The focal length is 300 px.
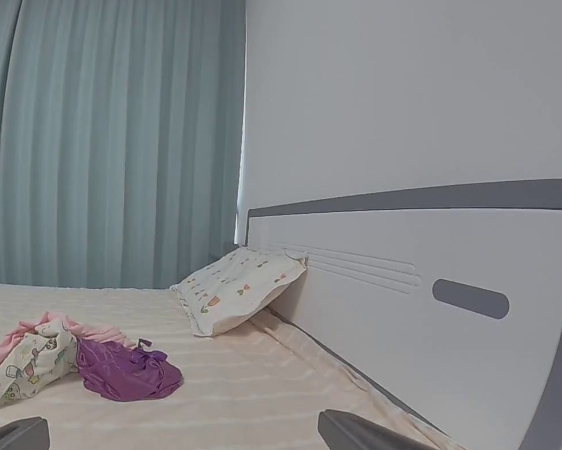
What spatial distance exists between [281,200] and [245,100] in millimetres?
950

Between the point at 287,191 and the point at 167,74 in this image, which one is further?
the point at 167,74

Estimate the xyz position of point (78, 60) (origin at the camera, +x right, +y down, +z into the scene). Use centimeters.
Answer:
(-120.3, -114.2, 151.9)

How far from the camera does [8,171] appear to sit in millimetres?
1325

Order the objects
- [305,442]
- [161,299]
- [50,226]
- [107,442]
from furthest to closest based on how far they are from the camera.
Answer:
1. [50,226]
2. [161,299]
3. [305,442]
4. [107,442]

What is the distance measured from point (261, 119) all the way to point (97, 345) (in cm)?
144.8

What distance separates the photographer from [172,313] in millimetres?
1051

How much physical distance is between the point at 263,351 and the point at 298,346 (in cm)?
11.1

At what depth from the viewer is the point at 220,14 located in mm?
1913

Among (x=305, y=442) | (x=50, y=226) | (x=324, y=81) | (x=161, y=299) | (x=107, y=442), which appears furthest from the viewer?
(x=50, y=226)

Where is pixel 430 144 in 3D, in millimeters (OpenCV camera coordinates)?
(321, -171, 637)

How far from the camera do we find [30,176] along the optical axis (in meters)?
1.39

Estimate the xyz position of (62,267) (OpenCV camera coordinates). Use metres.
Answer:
(-1.324, 0.233, 1.475)

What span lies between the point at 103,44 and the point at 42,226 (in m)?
1.28

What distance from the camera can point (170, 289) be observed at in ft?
4.76

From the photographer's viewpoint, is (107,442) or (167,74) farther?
(167,74)

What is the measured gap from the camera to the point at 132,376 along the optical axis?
465 millimetres

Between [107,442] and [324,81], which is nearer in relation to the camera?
[107,442]

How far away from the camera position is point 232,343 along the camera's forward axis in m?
0.84

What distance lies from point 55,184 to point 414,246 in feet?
6.07

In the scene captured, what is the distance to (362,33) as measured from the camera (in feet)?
2.81

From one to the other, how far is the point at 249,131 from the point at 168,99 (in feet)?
1.84

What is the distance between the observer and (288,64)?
133.9 centimetres
